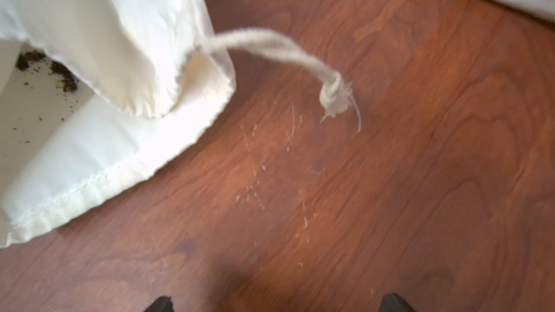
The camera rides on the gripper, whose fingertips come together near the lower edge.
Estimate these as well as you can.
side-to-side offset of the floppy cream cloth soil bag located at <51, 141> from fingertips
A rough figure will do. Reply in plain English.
To be in line with the floppy cream cloth soil bag located at <51, 141>, the fingertips should slide 12 cm to the left.
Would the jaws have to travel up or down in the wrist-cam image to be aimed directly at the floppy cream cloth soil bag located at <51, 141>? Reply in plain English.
Seen from the hand camera, aiming at the floppy cream cloth soil bag located at <51, 141> calls for a shift up.
